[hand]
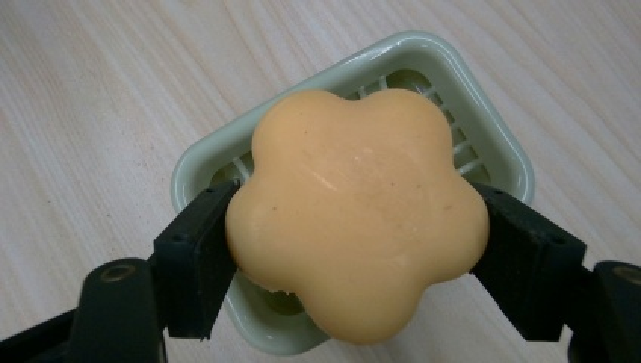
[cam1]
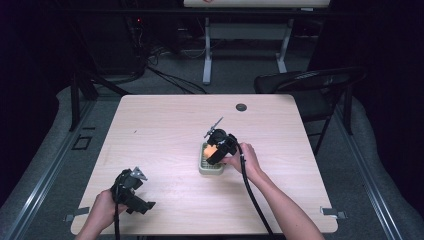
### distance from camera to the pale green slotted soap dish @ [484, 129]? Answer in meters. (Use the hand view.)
0.125 meters

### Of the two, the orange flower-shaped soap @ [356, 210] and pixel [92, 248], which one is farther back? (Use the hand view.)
Pixel [92, 248]

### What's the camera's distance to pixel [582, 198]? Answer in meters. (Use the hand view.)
0.152 meters

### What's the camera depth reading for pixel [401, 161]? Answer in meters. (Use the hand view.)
0.071 meters

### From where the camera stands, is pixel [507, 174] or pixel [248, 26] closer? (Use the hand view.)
Pixel [507, 174]

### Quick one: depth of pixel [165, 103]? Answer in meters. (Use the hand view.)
0.157 meters

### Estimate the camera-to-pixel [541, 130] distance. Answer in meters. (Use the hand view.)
0.156 meters

